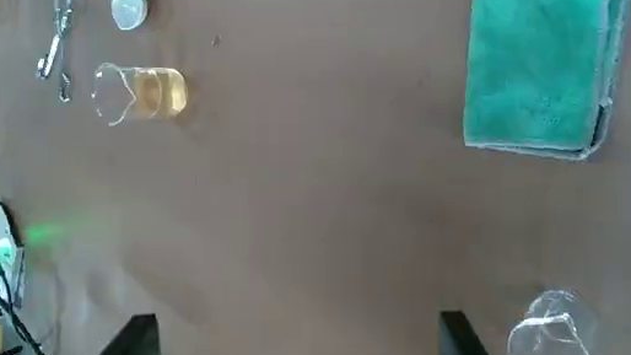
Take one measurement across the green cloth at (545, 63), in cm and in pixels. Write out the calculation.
True span ~ 11.6 cm
Endpoints: (468, 54), (615, 72)
Apparent span = sqrt((615 - 468)**2 + (72 - 54)**2) = 148 px
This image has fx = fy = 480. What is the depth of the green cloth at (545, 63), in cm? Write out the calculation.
Distance = focal length * true span / apparent span = 480 * 11.6 / 148 = 37.6 cm
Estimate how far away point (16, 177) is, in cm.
98.5
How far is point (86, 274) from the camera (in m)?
0.871
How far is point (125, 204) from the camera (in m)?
0.776
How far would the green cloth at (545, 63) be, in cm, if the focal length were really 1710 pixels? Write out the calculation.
Distance = focal length * true span / apparent span = 1710 * 11.6 / 148 = 134.0 cm
